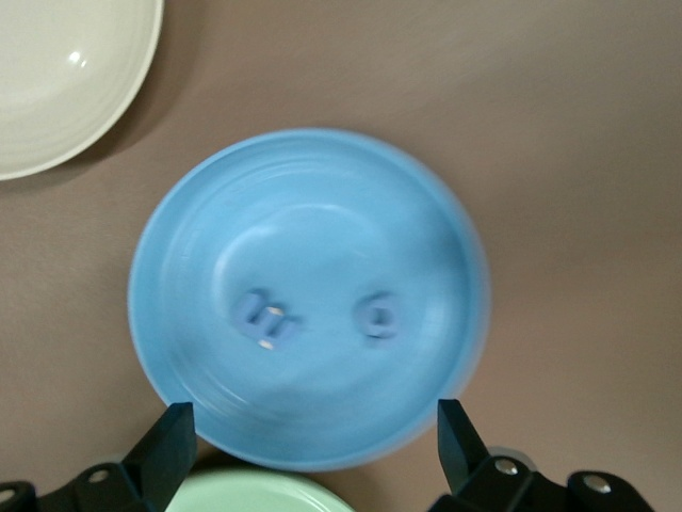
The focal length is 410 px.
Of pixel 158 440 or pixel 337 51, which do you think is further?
pixel 337 51

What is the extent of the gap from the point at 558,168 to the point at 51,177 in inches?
11.83

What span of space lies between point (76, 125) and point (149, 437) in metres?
0.175

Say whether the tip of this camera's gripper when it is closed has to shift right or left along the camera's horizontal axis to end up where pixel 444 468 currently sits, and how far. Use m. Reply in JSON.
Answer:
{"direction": "right", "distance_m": 0.045}

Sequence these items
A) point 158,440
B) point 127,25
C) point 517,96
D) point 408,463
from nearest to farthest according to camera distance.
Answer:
point 158,440, point 127,25, point 517,96, point 408,463

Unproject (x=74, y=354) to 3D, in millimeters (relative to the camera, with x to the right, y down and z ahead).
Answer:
(-167, 60, 254)

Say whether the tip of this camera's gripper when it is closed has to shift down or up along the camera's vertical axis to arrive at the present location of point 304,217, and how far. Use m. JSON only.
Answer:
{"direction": "up", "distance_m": 0.084}

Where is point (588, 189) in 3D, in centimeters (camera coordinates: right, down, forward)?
(15.4, -4.3, 25.8)

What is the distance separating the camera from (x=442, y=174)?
0.817ft

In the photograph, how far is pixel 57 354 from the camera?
25.3cm

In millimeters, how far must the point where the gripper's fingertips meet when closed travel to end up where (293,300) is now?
96

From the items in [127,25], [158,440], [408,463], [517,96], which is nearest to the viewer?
[158,440]

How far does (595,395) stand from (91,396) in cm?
33.9

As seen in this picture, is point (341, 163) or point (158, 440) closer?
point (158, 440)

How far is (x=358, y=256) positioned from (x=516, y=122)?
0.124 m

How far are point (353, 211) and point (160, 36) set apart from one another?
143 millimetres

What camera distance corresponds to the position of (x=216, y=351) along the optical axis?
0.252m

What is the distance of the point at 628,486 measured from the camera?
95 mm

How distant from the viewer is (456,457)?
0.120 metres

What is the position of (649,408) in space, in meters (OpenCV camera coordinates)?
(0.219, 0.107, 0.292)

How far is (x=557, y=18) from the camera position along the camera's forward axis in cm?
23.6

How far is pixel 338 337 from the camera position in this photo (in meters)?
0.258

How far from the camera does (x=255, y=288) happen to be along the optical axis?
0.817 ft

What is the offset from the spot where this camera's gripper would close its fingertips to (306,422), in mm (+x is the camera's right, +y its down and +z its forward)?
(-13, 45, 98)

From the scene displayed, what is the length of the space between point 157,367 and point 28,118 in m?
0.151

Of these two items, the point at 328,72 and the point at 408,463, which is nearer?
the point at 328,72

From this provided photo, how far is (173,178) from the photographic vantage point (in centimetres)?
23.8
